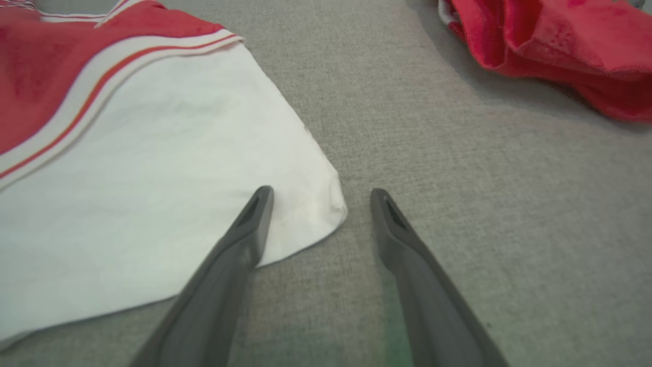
From this vantage point, how far off is the spot at x=480, y=43?
A. 13 centimetres B. 9 centimetres
Answer:
A.
From this vantage point, how far off is the white sleeve at x=153, y=179?
A. 5 centimetres B. 19 centimetres C. 10 centimetres
Answer:
C.
From this vantage point, how far off is the spot at x=247, y=33?
A. 16 centimetres B. 33 centimetres
Answer:
A.
From this vantage point, how far off is the spot at x=454, y=51?
A. 7 centimetres B. 15 centimetres
Answer:
B.
From this vantage point, how far off is the spot at x=324, y=80?
A. 7 centimetres B. 51 centimetres C. 14 centimetres D. 26 centimetres
Answer:
C.
